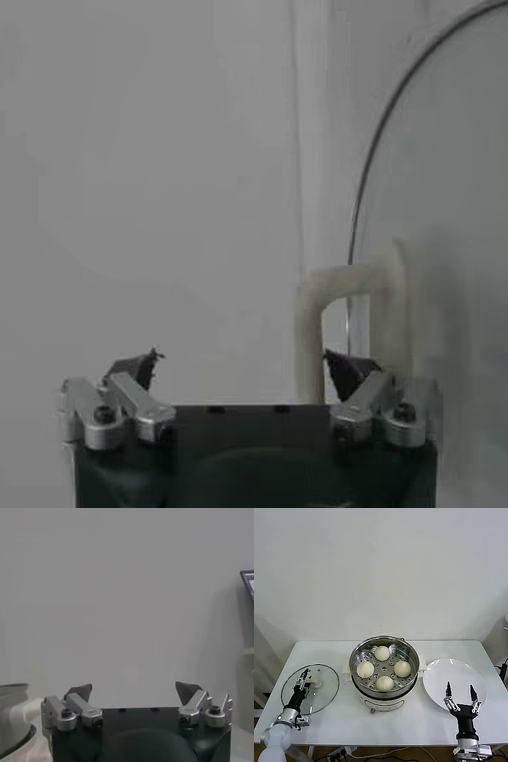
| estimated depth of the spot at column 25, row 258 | 49.7 cm. |
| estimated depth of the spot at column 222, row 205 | 53.3 cm. |
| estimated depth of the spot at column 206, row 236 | 53.3 cm. |
